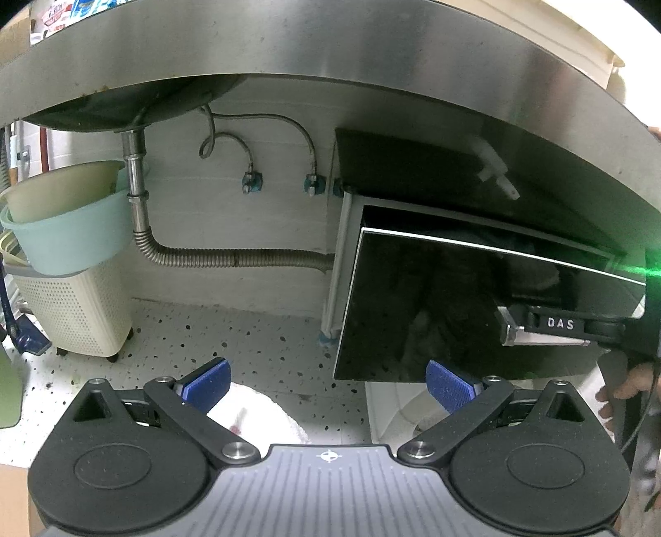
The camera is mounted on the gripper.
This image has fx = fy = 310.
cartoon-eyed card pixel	No cartoon-eyed card in view.
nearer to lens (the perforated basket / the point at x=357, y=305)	The point at x=357, y=305.
